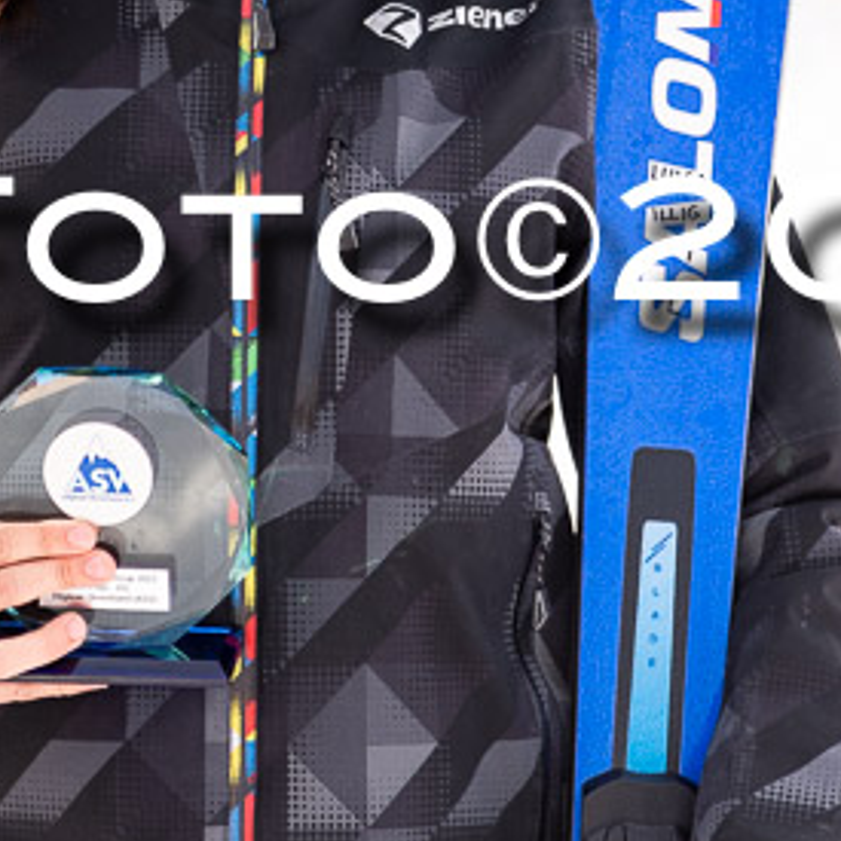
### What depth does the camera see the round medal on plaque located at (x=117, y=493) at?
It's 1.61 m away.

### Depth to the jacket zipper located at (x=246, y=435), please.
1.71 m from the camera.

